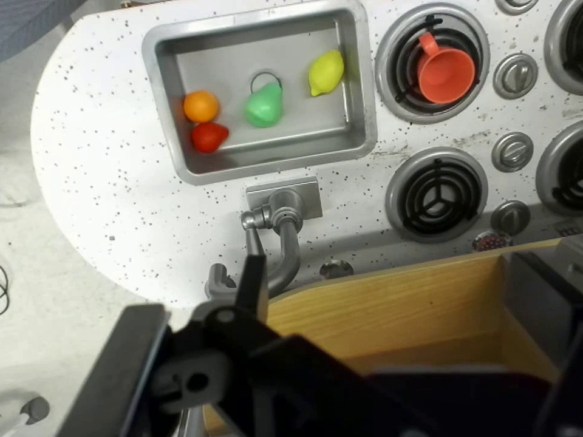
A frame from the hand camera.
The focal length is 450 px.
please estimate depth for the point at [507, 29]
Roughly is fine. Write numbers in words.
Forty-nine centimetres.

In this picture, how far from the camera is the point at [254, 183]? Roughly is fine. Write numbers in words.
Fifty-five centimetres.

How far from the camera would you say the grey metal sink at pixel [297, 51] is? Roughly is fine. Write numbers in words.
Fifty-five centimetres.

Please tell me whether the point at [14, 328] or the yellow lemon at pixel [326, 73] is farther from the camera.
The point at [14, 328].

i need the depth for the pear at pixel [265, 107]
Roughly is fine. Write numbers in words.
Fifty-four centimetres.

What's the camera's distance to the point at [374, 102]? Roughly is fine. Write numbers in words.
Fifty-one centimetres.

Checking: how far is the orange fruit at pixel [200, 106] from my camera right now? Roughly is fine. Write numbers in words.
Fifty-five centimetres.

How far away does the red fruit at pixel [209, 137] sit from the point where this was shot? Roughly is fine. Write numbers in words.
Fifty-five centimetres.

